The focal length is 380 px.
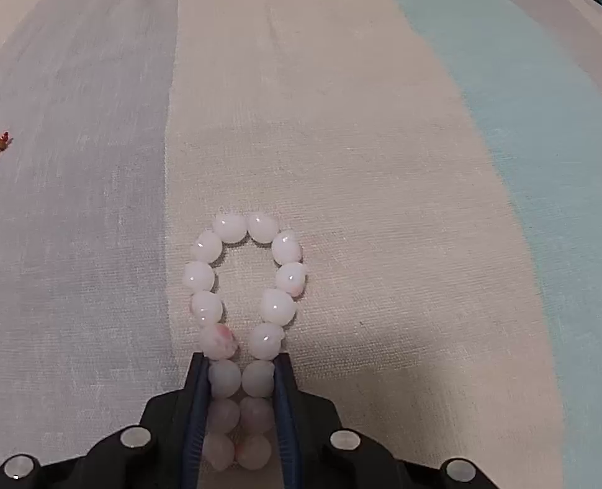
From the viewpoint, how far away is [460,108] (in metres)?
0.185

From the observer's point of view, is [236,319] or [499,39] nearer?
[236,319]

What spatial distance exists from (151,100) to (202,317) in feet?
0.373

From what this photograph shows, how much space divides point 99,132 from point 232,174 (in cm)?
7.1

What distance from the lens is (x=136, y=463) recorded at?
0.062m

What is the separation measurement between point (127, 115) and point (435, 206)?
0.147 metres

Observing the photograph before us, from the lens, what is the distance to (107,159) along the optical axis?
152 mm

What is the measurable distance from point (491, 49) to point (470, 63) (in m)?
0.038

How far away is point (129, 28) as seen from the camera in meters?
0.201

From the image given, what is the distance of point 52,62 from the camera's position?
7.25 inches

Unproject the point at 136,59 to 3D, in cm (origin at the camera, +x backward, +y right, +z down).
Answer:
(-18.5, -8.9, -10.8)

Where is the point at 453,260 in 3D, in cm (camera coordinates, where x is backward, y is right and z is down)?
(-14.6, 6.2, 0.5)

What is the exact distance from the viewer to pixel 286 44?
0.644ft

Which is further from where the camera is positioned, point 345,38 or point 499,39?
point 499,39

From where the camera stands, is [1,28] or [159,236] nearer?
[159,236]

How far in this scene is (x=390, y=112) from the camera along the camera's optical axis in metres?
0.177

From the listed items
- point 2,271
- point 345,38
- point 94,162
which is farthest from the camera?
point 345,38

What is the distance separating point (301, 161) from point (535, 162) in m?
0.128

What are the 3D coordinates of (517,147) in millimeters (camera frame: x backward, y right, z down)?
(-178, 117, -53)

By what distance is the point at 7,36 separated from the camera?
20.5 cm

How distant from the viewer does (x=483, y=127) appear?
7.12 inches

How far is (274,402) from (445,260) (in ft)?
0.282

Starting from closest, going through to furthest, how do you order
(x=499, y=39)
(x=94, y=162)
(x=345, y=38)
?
(x=94, y=162), (x=345, y=38), (x=499, y=39)
